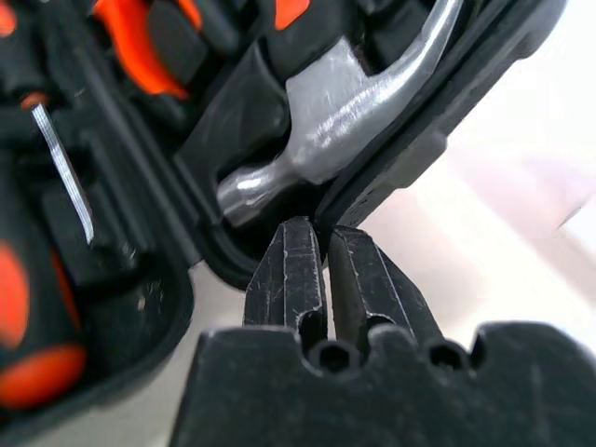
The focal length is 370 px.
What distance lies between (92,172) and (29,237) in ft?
0.12

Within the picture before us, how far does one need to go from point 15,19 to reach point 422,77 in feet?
0.66

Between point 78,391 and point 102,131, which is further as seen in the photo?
point 102,131

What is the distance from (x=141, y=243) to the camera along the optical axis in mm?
129

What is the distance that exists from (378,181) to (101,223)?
0.323ft

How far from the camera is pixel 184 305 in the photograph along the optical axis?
12.3 cm

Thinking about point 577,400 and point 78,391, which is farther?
point 78,391

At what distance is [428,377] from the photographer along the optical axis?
0.05 metres

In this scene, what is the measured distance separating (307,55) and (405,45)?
0.03m

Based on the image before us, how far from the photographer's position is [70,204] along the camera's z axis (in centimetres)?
13.1

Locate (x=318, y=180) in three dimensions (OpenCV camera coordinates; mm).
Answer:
(8, -13, 115)

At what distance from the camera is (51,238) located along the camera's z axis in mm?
122

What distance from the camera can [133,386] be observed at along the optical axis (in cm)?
11.2

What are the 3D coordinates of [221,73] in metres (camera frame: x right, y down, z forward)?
(-0.030, -0.061, 0.151)

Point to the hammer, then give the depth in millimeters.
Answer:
[363,92], 101 millimeters

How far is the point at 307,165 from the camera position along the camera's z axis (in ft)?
0.36

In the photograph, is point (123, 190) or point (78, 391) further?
point (123, 190)

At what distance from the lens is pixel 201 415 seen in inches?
1.87
